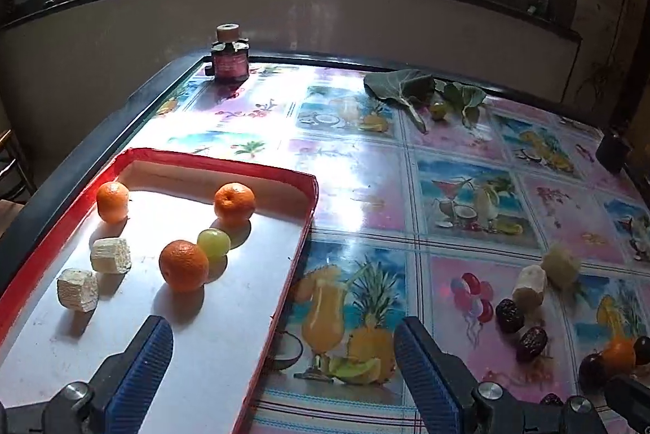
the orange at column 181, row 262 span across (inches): 1.4
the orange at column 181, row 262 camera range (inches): 9.0
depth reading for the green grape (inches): 10.1
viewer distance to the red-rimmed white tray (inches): 8.2
